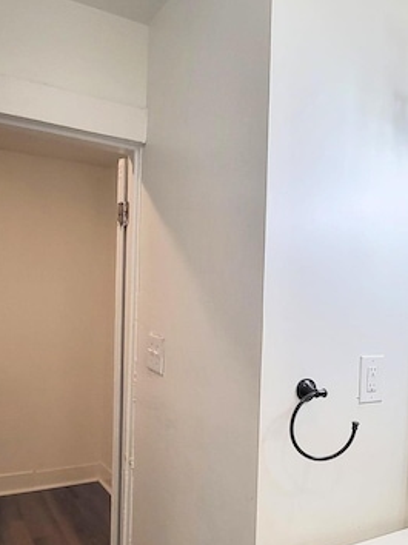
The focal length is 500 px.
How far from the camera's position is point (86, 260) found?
3939 mm

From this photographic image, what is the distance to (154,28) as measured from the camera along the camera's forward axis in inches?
77.6

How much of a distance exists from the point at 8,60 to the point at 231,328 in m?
1.19

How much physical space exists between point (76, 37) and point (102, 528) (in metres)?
2.73

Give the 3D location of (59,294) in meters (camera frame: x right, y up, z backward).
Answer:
(-1.06, -0.21, -3.86)

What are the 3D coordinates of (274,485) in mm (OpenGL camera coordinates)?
(177, -531, -1171)

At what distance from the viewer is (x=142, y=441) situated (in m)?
1.87

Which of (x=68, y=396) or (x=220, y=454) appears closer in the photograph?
(x=220, y=454)

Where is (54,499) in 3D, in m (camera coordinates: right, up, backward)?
(-1.06, -1.66, -3.53)

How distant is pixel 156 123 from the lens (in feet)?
6.21

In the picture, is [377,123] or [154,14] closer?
[377,123]

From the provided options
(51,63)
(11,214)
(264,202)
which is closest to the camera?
(264,202)

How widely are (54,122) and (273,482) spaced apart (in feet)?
4.49

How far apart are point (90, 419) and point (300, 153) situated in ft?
10.7

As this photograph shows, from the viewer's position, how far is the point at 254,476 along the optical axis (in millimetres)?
1164

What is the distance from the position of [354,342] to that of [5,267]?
300cm

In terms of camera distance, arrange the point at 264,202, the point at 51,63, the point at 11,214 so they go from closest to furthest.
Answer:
the point at 264,202 < the point at 51,63 < the point at 11,214

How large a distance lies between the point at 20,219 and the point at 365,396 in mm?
3050

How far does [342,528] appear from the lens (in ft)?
4.20

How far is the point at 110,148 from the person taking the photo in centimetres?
200

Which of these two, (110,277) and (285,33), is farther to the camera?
(110,277)

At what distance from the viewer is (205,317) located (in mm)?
1440

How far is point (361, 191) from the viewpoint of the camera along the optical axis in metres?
1.34
